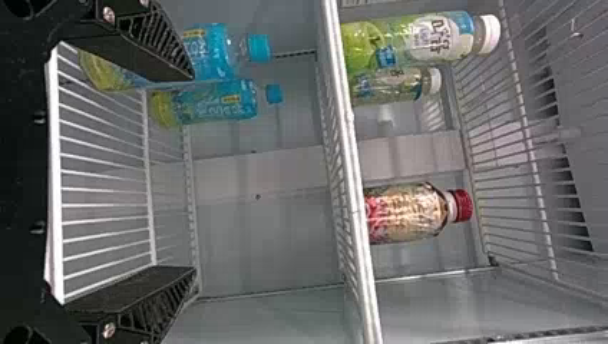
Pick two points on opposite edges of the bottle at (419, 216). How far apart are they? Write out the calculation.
Physical size ~ 6.2 cm
Edge pixels: (417, 183), (422, 239)
Size in pixels = sqrt((422 - 417)**2 + (239 - 183)**2) = 56 px
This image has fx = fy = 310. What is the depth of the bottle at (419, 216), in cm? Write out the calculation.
Distance from the camera = focal length * physical size / size in pixels = 310 * 6.2 / 56 = 34.3 cm
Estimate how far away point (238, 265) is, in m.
0.619
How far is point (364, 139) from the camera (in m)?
0.646
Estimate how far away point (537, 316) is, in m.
0.360
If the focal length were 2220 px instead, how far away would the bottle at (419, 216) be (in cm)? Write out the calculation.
Distance from the camera = focal length * physical size / size in pixels = 2220 * 6.2 / 56 = 245.8 cm
